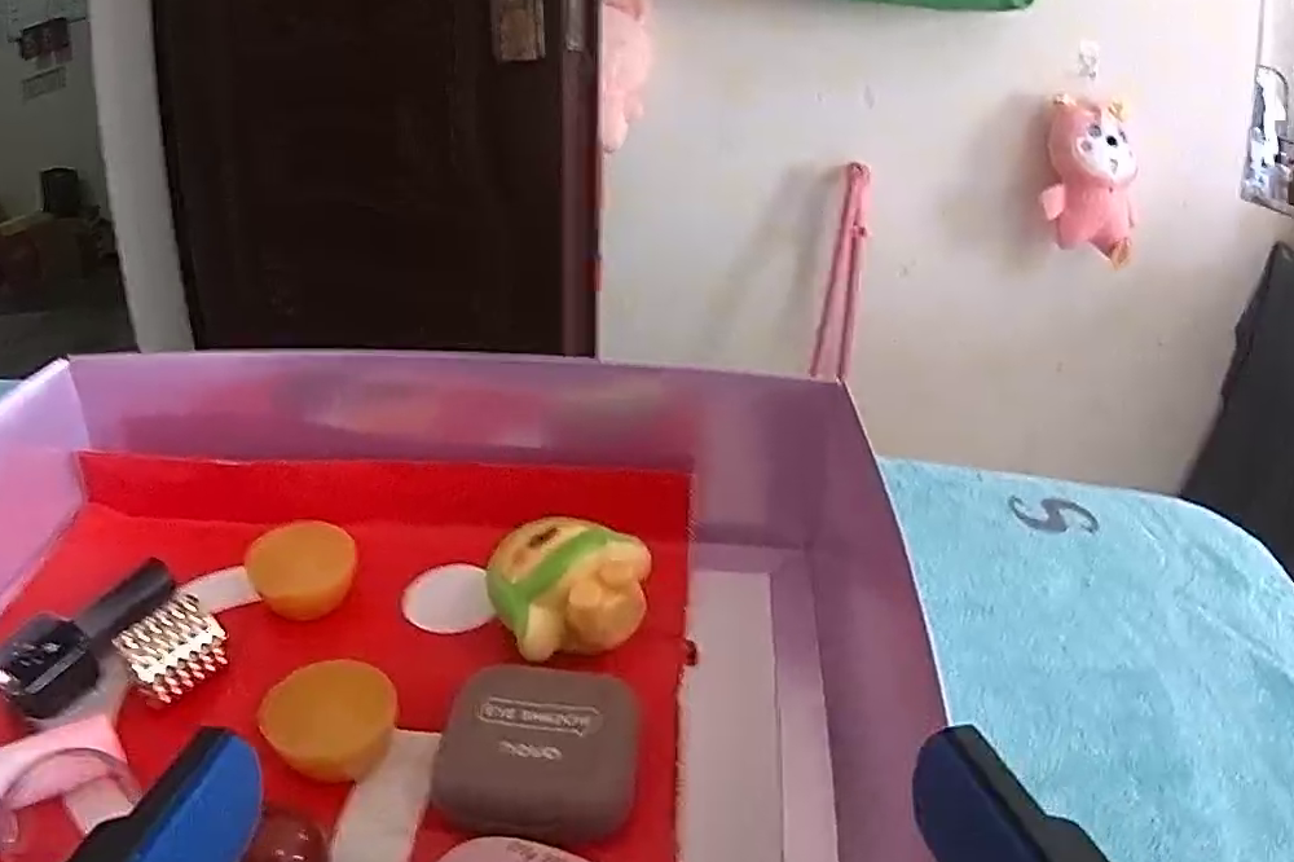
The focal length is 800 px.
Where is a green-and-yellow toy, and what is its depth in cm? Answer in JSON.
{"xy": [568, 590], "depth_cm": 21.4}
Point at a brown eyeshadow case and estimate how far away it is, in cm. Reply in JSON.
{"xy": [536, 748], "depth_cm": 18.2}
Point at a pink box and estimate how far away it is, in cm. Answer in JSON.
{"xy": [893, 643], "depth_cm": 16.4}
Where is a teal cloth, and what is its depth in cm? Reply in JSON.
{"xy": [1163, 643], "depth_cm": 22.9}
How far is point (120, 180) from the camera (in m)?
1.25
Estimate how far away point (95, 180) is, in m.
3.37
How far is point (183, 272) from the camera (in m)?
1.26
